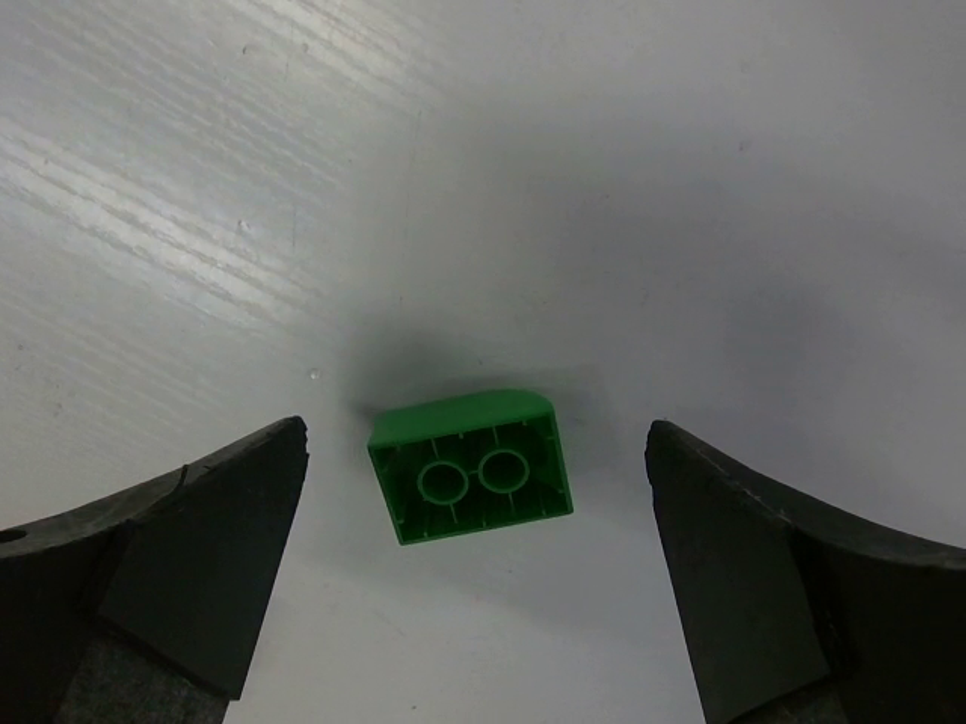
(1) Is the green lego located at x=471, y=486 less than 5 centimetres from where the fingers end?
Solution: yep
